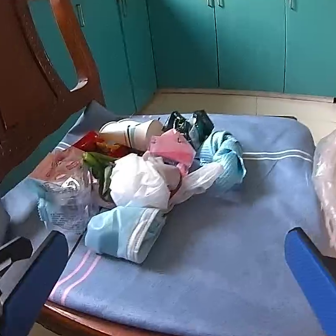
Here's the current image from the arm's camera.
- Depth reading at the light blue packet at (124, 228)?
A) 34.4 cm
B) 23.6 cm
- B)
- How wide does the hand have to open to take the light blue packet at (124, 228)?
A) 29.8 cm
B) 18.4 cm
C) 11.3 cm
D) 7.0 cm
- D)
